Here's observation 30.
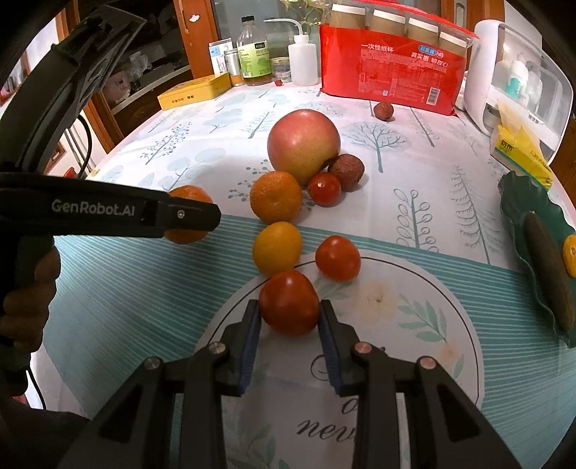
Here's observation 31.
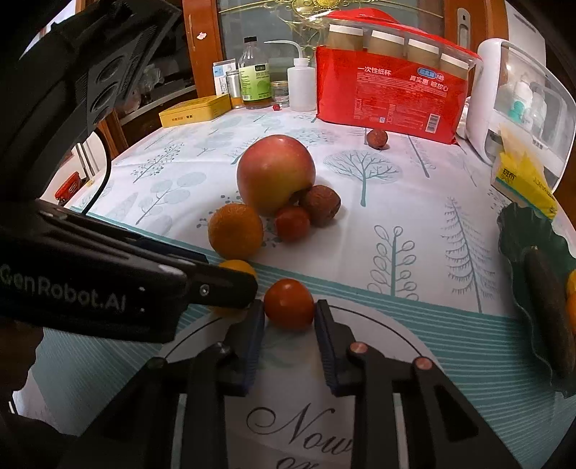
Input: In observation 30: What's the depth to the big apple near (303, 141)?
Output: 0.156 m
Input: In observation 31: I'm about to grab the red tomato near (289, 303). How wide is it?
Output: 0.027 m
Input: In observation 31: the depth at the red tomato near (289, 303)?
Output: 0.112 m
